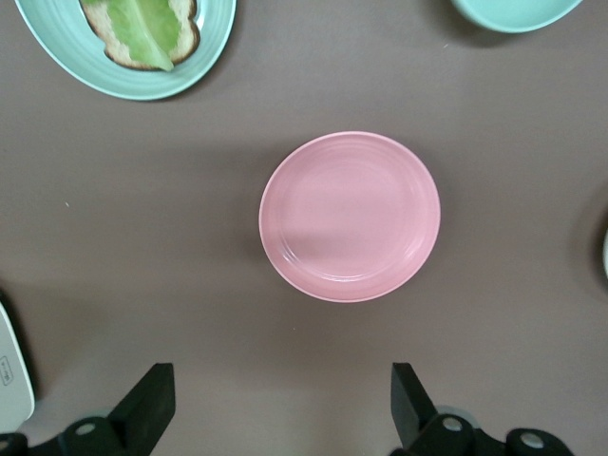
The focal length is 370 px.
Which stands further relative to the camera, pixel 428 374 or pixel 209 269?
pixel 428 374

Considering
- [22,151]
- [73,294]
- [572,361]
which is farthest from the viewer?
[572,361]

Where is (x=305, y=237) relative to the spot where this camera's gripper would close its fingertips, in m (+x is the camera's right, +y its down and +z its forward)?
(0.009, -0.055, 0.268)

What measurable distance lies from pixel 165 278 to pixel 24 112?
232mm

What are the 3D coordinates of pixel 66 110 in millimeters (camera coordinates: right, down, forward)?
(-252, -128, 384)

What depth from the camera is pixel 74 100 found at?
38.0cm

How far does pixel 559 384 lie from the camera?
0.517m

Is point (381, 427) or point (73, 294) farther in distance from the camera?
point (381, 427)

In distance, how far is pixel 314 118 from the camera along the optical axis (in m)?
0.390

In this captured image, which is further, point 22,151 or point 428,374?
point 428,374

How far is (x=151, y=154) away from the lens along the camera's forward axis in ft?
1.315

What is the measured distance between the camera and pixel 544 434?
0.315 ft

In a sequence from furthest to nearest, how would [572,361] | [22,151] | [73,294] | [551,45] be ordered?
[572,361] → [73,294] → [22,151] → [551,45]

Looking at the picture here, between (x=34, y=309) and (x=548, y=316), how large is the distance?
666 millimetres

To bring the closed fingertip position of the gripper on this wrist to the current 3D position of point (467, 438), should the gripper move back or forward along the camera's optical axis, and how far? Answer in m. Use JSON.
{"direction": "back", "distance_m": 0.066}

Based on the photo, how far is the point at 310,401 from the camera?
0.525 m

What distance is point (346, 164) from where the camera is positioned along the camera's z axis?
1.320ft

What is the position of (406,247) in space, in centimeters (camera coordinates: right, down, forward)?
(11.6, 1.8, 42.9)

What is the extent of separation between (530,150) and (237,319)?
399 millimetres

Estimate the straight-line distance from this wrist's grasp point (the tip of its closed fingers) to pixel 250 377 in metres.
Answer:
0.379

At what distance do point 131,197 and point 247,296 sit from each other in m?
0.180

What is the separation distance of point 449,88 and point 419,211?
13.1 cm

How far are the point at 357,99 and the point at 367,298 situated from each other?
224 millimetres

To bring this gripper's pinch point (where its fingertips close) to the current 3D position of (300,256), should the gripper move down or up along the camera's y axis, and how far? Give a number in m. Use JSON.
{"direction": "up", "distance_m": 0.033}

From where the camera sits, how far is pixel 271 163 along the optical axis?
0.407 m

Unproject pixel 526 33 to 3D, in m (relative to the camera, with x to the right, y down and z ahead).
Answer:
(0.218, -0.197, 0.362)

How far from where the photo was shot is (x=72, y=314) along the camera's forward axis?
47.2 centimetres
